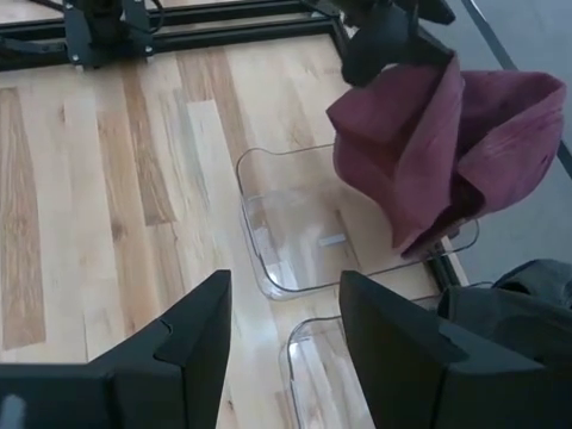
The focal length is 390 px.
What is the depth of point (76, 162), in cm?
52.4
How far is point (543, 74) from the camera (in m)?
0.359
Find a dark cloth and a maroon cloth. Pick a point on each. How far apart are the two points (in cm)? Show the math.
Dark cloth: pixel (546, 314), depth ≈ 30.0 cm
Maroon cloth: pixel (447, 141), depth ≈ 34.0 cm
Offset in the image plane ≈ 15.4 cm
Depth offset = 34.0 - 30.0 = 4.0 cm
Distance = √(offset in the image plane² + depth offset²) = √(15.4² + 4.0²) = 15.9 cm
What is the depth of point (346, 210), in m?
0.539
